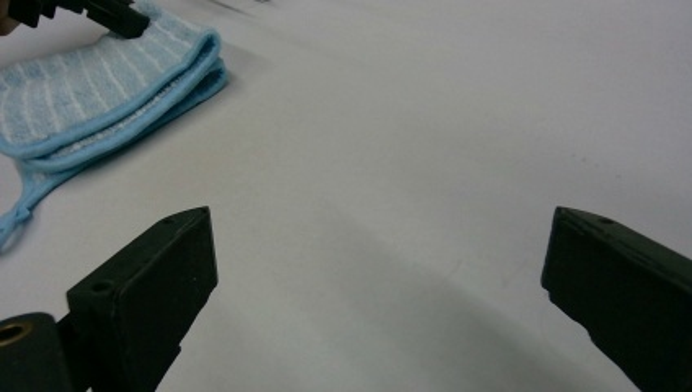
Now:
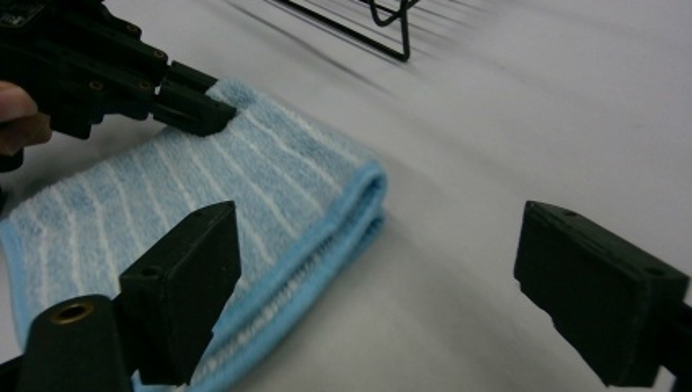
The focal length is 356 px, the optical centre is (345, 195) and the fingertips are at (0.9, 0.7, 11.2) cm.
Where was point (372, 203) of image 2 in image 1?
[209, 55]
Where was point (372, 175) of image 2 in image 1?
[206, 35]
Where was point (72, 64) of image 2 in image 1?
out of view
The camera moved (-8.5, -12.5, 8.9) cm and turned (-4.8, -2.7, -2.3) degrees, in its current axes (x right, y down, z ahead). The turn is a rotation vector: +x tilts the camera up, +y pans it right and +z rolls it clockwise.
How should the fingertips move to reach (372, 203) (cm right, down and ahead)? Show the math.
Same point in image 1: (209, 55)
Lens distortion: small
Corrected for the turn = (209, 55) rotated by (4.8, 2.7, 2.3) degrees = (230, 17)
Shift in y = 17 - 203 = -186 px
Pixels from centre = 17 - 195 = -178 px
Depth = (focal length · move down - pixels from centre · move ahead) / shift = (356 · (-12.5) - (-178) · 8.9) / (-186) = (-4450 - (-1584.2)) / (-186) = -2865.8 / (-186) = 15.4 cm
Right of the camera = (x - centre x) · depth / focal length = (372 - 345) · 15.4 / 356 = 1.2 cm
Down from the camera = (y - centre y) · depth / focal length = (203 - 195) · 15.4 / 356 = 0.3 cm
From the fingertips = (right, down, depth) - fingertips = (1.2, 0.3, 15.4) - (0.9, 0.7, 11.2) = (0.3, -0.4, 4.2) cm
If I closed now, would that point be between the fingertips? no
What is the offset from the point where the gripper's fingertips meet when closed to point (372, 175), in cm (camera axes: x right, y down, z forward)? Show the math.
Same point in image 1: (206, 35)
Lens distortion: small
Corrected for the turn = (206, 35) rotated by (4.8, 2.7, 2.3) degrees = (227, -5)
Shift in y = -5 - 175 = -180 px
Pixels from centre = -5 - 195 = -200 px
Depth = (focal length · move down - pixels from centre · move ahead) / shift = (356 · (-12.5) - (-200) · 8.9) / (-180) = (-4450 - (-1780)) / (-180) = -2670 / (-180) = 14.8 cm
Right of the camera = (x - centre x) · depth / focal length = (372 - 345) · 14.8 / 356 = 1.1 cm
Down from the camera = (y - centre y) · depth / focal length = (175 - 195) · 14.8 / 356 = -0.8 cm
From the fingertips = (right, down, depth) - fingertips = (1.1, -0.8, 14.8) - (0.9, 0.7, 11.2) = (0.2, -1.5, 3.6) cm
If I closed now, would that point be between the fingertips? no
